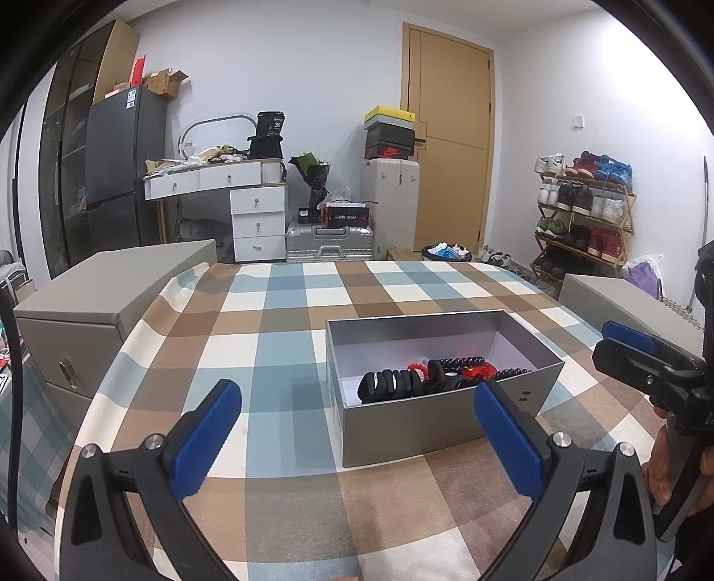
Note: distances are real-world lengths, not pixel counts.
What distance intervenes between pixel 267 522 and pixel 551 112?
7.946 feet

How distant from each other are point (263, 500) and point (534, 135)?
8.090ft

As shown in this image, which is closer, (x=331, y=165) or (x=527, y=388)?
(x=527, y=388)

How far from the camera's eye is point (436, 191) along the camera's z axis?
2095 millimetres

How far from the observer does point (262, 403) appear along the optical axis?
216 millimetres

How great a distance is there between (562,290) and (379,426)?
0.57 meters

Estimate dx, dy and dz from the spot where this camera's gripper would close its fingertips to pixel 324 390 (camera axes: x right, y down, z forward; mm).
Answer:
(-30, 42, 109)

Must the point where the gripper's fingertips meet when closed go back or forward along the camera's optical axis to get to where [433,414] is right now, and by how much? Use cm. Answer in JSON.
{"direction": "forward", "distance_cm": 2.7}

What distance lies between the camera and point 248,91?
4.852 ft

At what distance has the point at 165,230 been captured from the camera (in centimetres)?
154.7

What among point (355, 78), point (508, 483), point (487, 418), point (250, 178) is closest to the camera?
point (487, 418)

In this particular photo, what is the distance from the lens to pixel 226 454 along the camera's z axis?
0.16 metres

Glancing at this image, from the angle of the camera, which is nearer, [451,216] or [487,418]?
[487,418]

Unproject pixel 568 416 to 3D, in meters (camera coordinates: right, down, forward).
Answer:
(0.209, 0.110, 0.196)

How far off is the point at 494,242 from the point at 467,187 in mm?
555

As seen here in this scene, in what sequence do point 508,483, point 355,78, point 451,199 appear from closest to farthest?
point 508,483 < point 355,78 < point 451,199

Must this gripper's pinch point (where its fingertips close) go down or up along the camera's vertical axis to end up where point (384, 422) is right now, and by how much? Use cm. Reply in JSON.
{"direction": "down", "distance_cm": 3.3}

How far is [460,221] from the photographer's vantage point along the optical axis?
88.46 inches

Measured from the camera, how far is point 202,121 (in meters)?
1.46

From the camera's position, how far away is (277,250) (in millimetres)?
1653

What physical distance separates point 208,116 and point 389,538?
2.40 meters

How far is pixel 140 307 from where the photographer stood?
0.28m

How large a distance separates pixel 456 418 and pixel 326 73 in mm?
2307

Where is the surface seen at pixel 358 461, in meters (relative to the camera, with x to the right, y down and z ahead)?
(0.000, 0.105, 0.165)

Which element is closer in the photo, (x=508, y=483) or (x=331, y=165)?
(x=508, y=483)

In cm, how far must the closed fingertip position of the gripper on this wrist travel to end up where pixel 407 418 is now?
4.9

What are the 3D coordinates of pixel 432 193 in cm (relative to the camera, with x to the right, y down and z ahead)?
(62.5, -93.1, 209.9)
